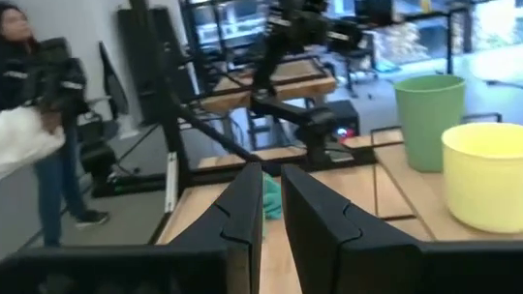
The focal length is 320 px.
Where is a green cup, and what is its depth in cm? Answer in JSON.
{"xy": [429, 94], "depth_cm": 39.3}
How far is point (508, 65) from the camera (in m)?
4.04
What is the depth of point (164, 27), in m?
3.82
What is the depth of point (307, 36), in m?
0.66
